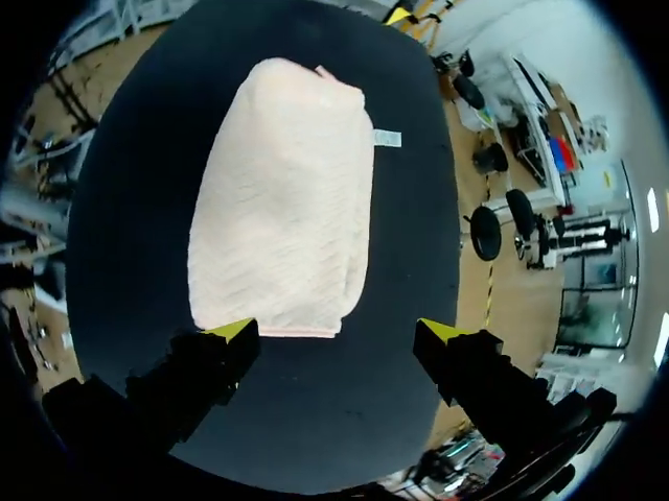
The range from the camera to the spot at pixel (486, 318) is 1449 millimetres.
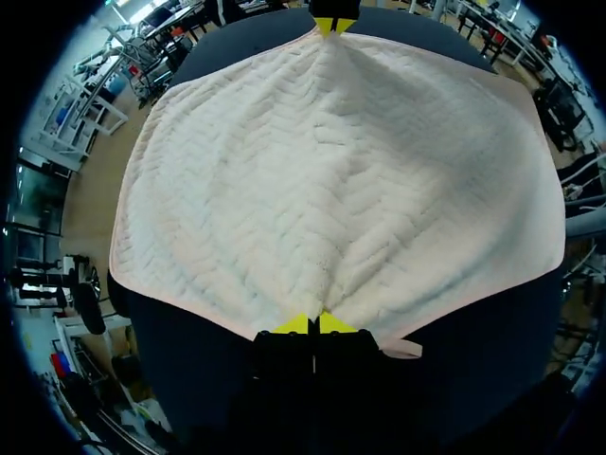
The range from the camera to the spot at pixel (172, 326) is 167 millimetres.
